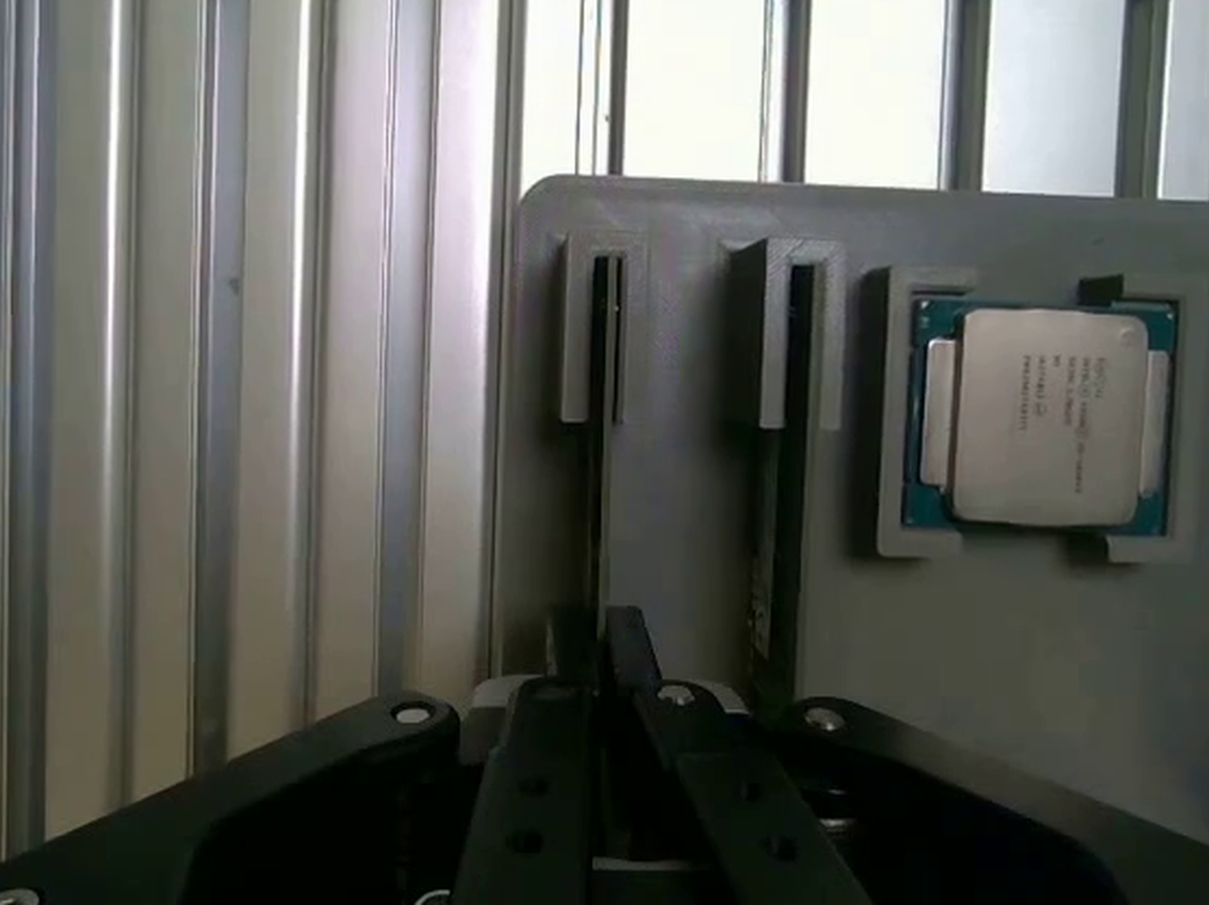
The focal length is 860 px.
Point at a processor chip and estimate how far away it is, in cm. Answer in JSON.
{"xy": [1051, 383], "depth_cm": 16.4}
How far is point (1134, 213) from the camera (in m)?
0.178
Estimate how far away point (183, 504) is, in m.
0.184
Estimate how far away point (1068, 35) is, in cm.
18.6
